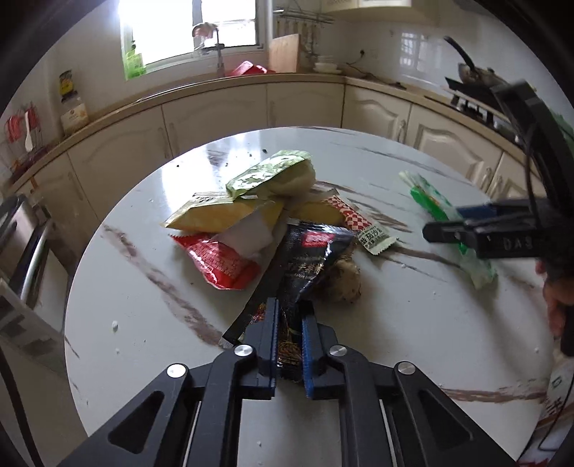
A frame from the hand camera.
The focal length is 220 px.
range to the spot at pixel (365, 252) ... 19.1 cm
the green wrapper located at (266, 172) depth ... 20.9 cm
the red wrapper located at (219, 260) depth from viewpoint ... 16.5 cm
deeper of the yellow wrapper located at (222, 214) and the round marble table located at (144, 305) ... The yellow wrapper
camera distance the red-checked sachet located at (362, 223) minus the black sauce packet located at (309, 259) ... 7.6 cm
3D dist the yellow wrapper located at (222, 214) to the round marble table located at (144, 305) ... 10.3 cm
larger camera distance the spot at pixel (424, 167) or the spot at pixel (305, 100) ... The spot at pixel (305, 100)
